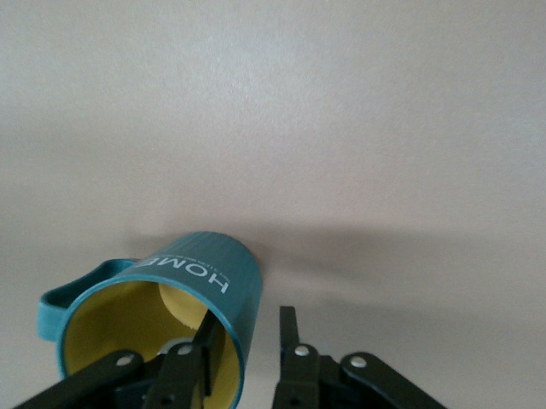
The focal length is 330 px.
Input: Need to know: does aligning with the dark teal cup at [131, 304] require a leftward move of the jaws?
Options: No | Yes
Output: Yes
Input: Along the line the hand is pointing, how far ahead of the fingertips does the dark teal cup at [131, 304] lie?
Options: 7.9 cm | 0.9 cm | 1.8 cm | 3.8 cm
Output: 3.8 cm
